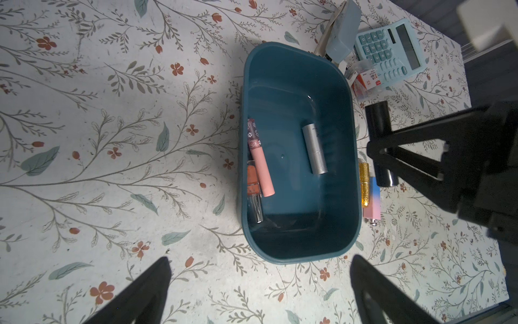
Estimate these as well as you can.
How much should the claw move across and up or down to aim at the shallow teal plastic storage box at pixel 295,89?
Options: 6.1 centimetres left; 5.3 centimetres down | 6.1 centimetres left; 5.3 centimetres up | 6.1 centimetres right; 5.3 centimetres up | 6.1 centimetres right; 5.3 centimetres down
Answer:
6.1 centimetres right; 5.3 centimetres up
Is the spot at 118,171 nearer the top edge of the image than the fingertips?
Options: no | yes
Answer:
yes
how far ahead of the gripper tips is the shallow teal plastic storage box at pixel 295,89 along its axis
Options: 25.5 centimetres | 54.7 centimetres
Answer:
25.5 centimetres
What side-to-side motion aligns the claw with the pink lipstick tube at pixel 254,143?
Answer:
0.6 centimetres left
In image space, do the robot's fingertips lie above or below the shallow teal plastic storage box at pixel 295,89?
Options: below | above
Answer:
below
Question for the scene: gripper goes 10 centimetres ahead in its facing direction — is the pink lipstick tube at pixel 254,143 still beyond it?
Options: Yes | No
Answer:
Yes
